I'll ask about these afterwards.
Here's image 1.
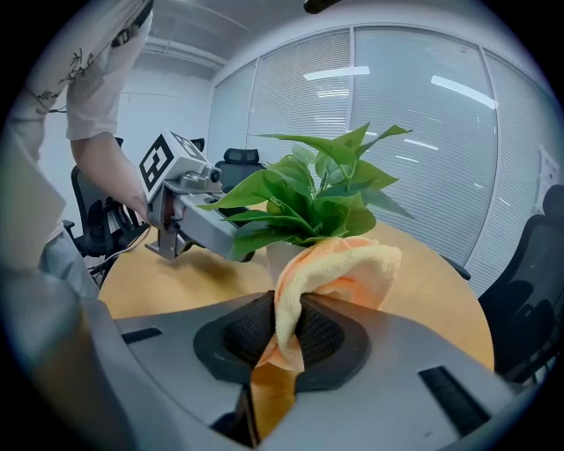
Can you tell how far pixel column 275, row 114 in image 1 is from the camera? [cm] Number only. 103.7
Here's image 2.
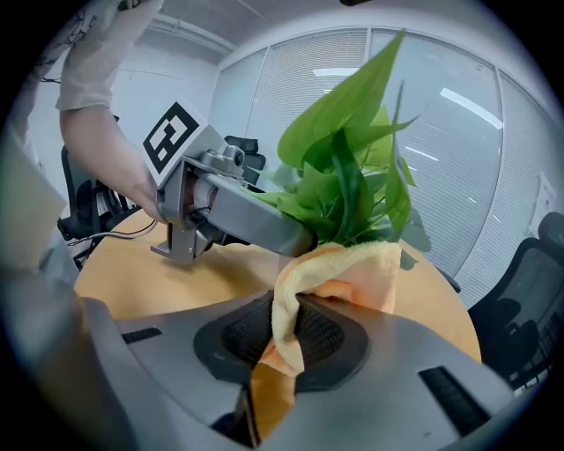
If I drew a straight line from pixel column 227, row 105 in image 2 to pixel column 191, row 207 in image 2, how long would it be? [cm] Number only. 208.6
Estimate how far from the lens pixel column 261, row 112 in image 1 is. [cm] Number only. 111.5
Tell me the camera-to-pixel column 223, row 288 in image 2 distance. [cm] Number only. 16.4
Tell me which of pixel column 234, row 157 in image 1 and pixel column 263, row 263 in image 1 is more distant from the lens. pixel column 234, row 157 in image 1
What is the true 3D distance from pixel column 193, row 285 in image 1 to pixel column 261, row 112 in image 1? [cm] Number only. 156.6
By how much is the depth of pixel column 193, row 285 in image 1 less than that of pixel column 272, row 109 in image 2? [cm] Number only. 83.7
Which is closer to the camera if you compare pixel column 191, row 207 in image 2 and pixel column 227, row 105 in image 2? pixel column 191, row 207 in image 2
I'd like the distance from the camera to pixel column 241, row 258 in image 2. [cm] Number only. 22.6
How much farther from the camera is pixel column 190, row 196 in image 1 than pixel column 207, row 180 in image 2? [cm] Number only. 3.3
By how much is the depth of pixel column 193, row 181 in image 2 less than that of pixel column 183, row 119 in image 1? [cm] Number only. 137.6
